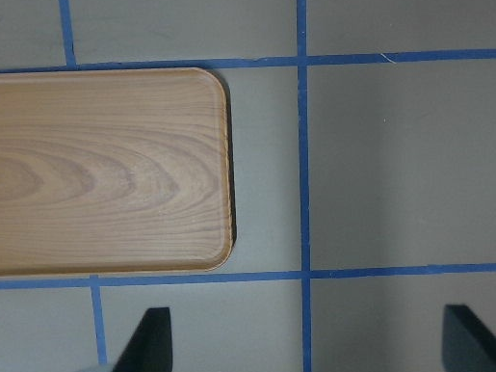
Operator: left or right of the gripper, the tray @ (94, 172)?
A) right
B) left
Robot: B
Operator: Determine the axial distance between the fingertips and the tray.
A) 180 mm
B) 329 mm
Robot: B
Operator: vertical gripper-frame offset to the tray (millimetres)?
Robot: up: 4 mm
